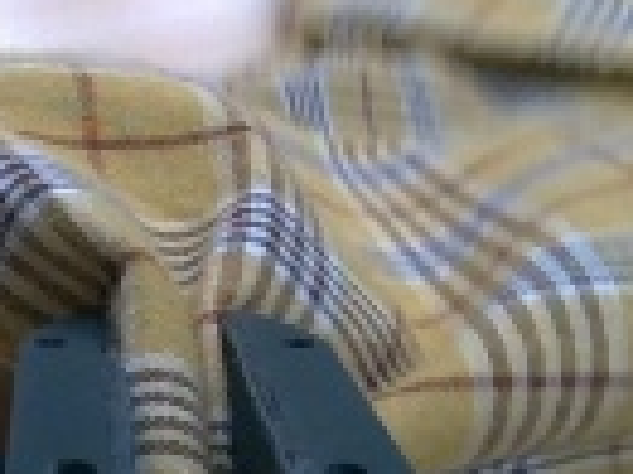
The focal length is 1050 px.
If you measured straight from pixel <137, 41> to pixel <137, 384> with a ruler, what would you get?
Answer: about 192 millimetres
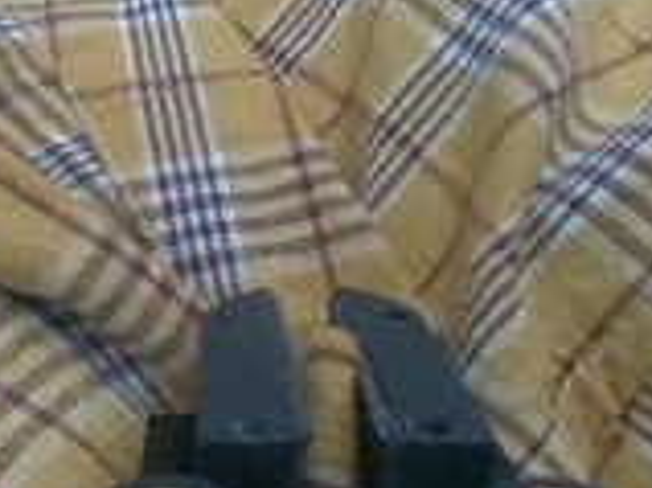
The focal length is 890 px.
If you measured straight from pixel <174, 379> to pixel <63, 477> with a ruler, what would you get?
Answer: about 23 millimetres
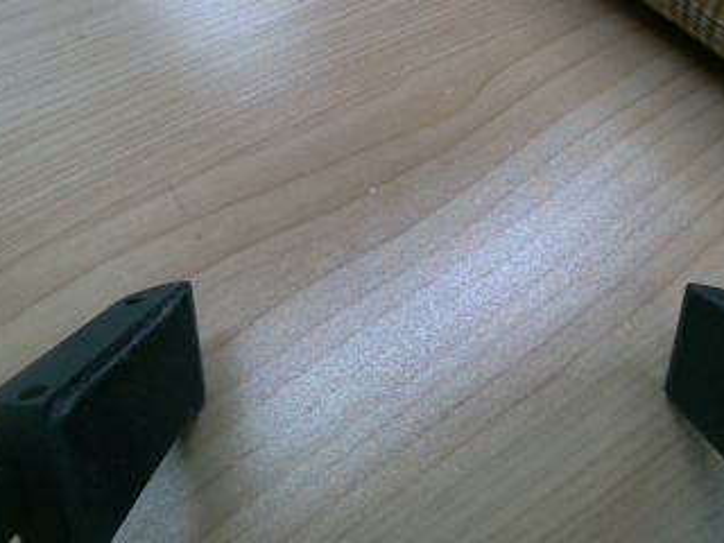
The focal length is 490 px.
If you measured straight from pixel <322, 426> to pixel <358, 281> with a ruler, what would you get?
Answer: about 31 millimetres
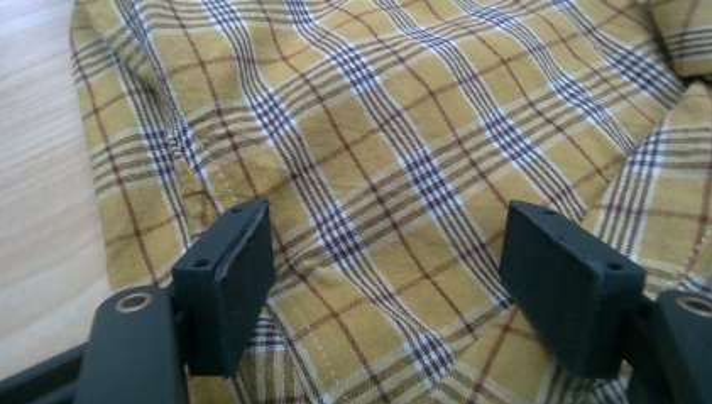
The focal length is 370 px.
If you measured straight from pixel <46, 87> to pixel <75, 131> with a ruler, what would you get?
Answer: about 28 millimetres
